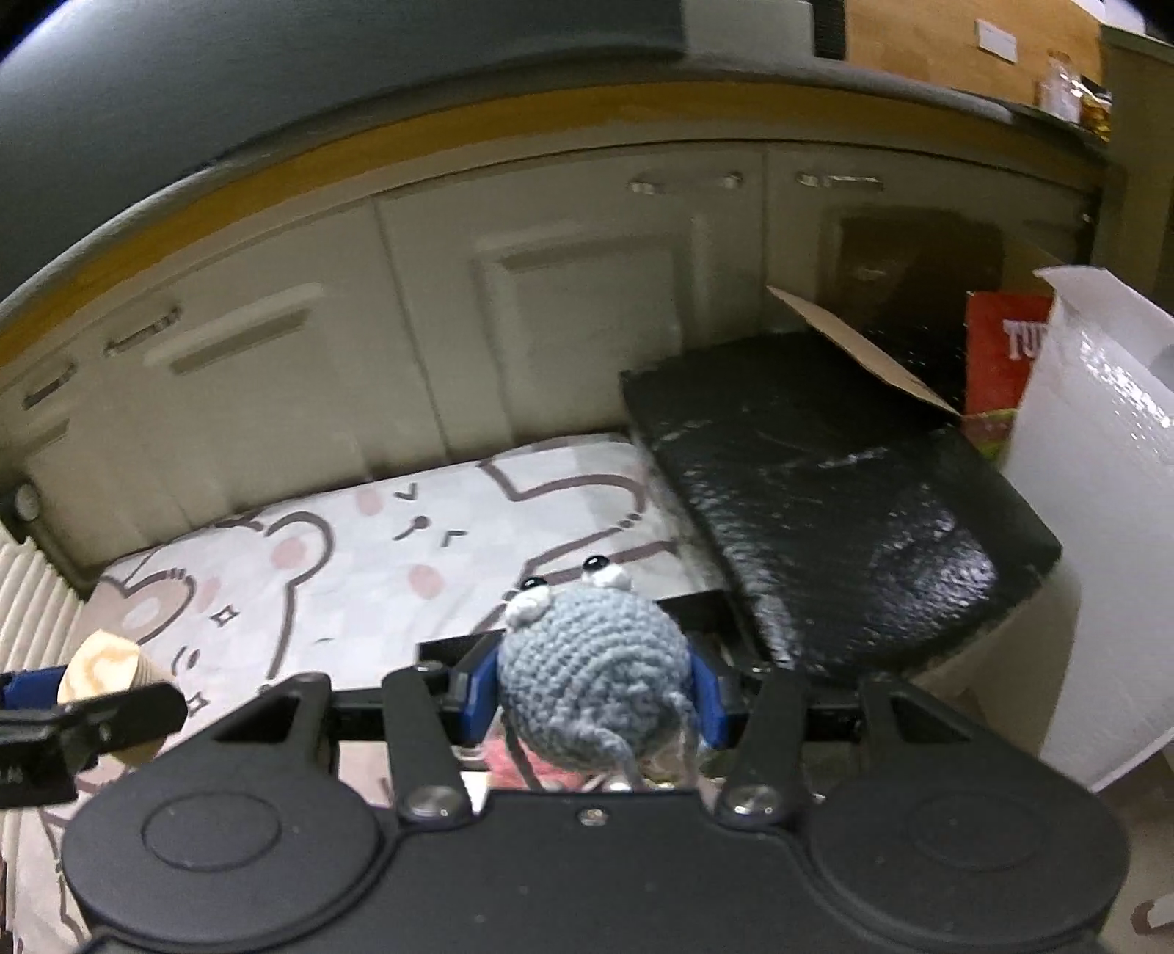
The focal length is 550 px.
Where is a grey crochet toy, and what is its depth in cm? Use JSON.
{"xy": [593, 679], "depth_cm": 10.6}
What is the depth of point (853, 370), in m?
0.454
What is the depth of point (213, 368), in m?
0.425
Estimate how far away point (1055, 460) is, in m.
0.334
